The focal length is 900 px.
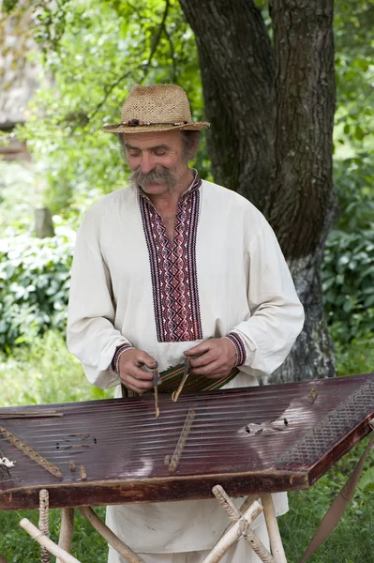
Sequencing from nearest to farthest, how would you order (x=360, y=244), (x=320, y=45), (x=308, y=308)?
(x=320, y=45)
(x=308, y=308)
(x=360, y=244)

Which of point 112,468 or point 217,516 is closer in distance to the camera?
point 112,468

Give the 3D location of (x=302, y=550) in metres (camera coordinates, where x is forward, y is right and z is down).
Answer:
(4.09, 0.52, 1.22)

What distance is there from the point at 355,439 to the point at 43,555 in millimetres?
939

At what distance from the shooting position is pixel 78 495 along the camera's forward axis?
229 centimetres

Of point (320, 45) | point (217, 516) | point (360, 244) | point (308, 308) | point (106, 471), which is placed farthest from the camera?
point (360, 244)

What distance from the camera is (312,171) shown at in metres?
4.91

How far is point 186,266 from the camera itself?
124 inches

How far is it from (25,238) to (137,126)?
594cm

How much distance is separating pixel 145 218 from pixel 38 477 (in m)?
1.16

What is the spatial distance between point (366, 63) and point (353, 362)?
2570 mm

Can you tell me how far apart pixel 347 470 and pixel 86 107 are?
4644 mm

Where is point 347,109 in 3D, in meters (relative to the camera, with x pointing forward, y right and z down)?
(11.48, 2.05, -2.20)

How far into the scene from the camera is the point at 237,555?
306cm

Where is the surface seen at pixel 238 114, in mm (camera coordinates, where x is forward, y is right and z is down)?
(5504, 316, -1019)

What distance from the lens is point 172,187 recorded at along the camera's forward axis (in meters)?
3.16

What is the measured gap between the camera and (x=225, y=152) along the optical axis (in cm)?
571

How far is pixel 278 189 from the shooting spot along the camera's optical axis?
5.05 m

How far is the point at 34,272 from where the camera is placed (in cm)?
857

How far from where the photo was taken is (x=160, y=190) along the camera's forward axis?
3123 mm

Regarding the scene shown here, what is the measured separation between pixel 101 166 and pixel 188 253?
677 centimetres

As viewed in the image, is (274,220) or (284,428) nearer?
(284,428)

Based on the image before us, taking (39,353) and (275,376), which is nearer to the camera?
(275,376)
